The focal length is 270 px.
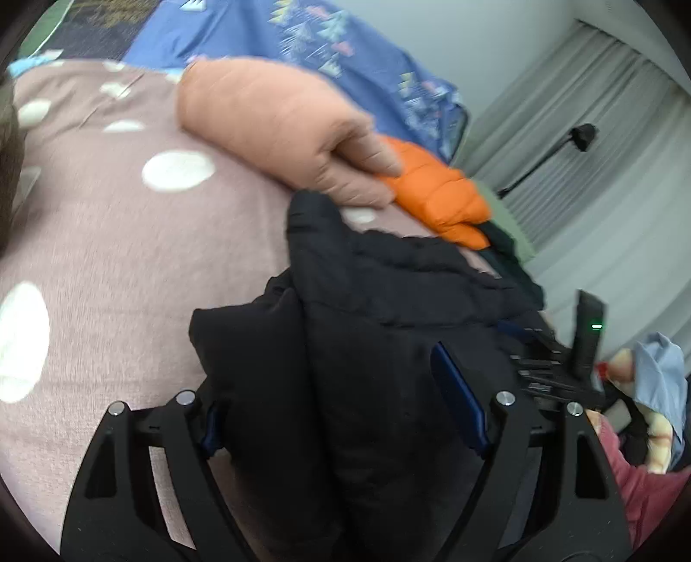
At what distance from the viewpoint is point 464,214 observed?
407mm

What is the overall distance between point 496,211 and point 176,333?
1.35m

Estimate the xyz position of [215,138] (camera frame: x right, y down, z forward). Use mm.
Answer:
(-135, -141, 225)

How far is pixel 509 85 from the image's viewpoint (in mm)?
1105

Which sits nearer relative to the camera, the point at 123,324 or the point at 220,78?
the point at 123,324

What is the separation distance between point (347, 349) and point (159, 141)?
26.0cm

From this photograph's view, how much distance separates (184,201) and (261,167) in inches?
3.33

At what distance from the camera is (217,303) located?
134mm

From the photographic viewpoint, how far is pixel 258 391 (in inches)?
3.24

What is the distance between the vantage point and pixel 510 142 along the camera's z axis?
117.7 centimetres

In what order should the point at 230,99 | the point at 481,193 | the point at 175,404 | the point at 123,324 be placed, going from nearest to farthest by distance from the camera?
the point at 175,404
the point at 123,324
the point at 230,99
the point at 481,193

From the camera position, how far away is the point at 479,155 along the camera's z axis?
134.5 cm

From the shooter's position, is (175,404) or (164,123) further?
(164,123)

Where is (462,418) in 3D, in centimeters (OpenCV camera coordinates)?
(4.0, 4.9, 7.4)

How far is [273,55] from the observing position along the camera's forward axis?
60.2cm

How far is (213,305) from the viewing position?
13.1 centimetres

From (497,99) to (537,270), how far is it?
3.598ft
